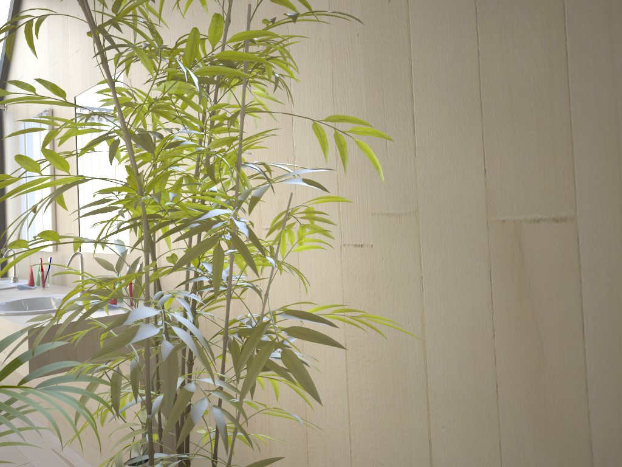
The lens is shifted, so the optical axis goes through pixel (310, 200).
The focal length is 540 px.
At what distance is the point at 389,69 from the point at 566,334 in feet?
2.38

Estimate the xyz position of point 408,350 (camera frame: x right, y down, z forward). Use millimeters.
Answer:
(238, 365, 1315)

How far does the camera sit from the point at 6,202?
411 cm

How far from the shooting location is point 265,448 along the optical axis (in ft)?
5.74

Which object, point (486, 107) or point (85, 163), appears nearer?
point (486, 107)

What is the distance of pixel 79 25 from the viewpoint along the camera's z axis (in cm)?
292

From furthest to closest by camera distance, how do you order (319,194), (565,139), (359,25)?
(319,194), (359,25), (565,139)

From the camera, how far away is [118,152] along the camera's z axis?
3.90 feet

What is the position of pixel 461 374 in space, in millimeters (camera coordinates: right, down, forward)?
(337, 388, 1207)

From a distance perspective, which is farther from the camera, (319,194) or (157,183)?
(319,194)

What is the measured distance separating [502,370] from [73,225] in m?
2.60

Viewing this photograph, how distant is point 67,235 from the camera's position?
3114 mm

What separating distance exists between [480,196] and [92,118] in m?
2.29

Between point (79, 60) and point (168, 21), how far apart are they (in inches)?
39.7

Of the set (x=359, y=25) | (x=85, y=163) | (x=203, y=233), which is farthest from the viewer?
(x=85, y=163)

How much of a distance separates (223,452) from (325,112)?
1.28 metres

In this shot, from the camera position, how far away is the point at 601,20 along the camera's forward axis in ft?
3.22

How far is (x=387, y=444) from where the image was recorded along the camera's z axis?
1.37m

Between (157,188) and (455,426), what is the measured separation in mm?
843

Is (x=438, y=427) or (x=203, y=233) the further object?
(x=203, y=233)

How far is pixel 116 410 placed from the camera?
928 millimetres

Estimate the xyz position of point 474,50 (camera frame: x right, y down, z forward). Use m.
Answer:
(0.36, -0.33, 1.17)

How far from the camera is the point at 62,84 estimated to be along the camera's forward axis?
314 centimetres
